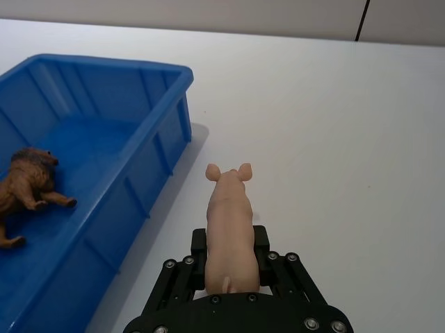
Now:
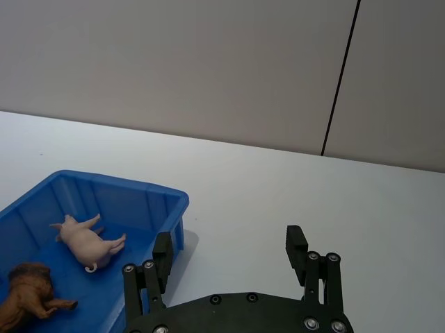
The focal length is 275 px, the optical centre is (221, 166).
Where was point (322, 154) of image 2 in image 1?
[356, 39]
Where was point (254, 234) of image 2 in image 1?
[274, 125]
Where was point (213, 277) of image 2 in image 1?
[226, 168]
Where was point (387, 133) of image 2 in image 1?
out of view
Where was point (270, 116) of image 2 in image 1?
out of view
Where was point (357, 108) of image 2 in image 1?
out of view
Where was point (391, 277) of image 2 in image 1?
[442, 164]
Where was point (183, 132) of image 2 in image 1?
[188, 26]
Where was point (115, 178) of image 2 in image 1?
[103, 59]
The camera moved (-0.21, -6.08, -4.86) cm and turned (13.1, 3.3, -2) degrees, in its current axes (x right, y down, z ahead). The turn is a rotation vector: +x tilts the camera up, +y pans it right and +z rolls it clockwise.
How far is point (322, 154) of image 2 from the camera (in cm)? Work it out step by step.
Match in image 1: (356, 39)
Lens distortion: small
Corrected for the turn = (356, 39) rotated by (-13.1, -3.3, 2) degrees = (331, 115)
Disparity in y = 115 - 154 = -39 px
Pixels from centre = 115 - 166 = -51 px
Depth = (focal length * move down - pixels from centre * move ahead) / disparity = (275 * (-6.08) - (-51) * (-4.86)) / (-39) = (-1672 - 247.86) / (-39) = -1919.86 / (-39) = 49.2 cm
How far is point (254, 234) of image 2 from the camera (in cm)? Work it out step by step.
Match in image 1: (274, 125)
Lens distortion: small
Corrected for the turn = (274, 125) rotated by (-13.1, -3.3, 2) degrees = (258, 190)
Disparity in y = 190 - 234 = -44 px
Pixels from centre = 190 - 166 = 24 px
Depth = (focal length * move down - pixels from centre * move ahead) / disparity = (275 * (-6.08) - 24 * (-4.86)) / (-44) = (-1672 - (-116.64)) / (-44) = -1555.36 / (-44) = 35.3 cm
